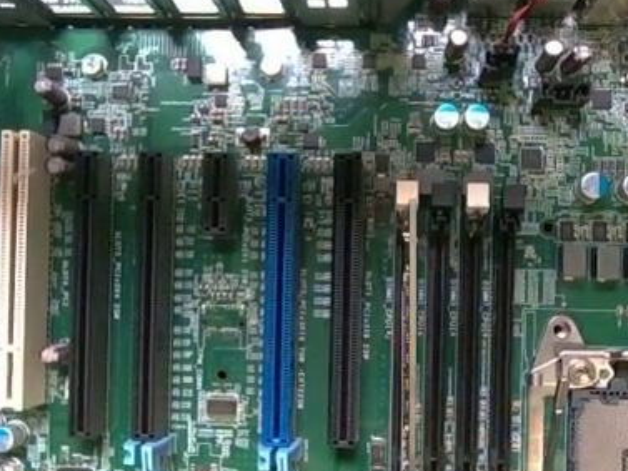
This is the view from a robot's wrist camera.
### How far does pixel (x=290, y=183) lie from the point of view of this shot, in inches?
8.1 in

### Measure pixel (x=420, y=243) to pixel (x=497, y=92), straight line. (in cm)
5.5 cm

